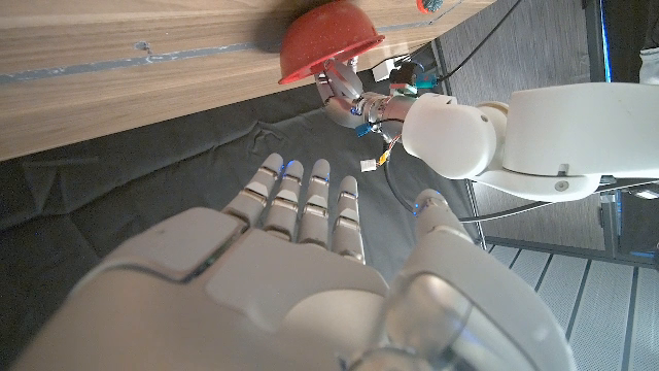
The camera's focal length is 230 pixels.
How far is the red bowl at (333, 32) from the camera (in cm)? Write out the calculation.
Real size: about 12.3 cm
Edges: (280, 56), (368, 18)
Size in the image = sqrt((368 - 280)^2 + (56 - 18)^2) = 96 px
Distance = focal length * real size / size in the image = 230 * 12.3 / 96 = 29.5 cm
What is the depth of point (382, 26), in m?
0.47
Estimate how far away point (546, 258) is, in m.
1.67
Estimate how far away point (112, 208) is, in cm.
45.0
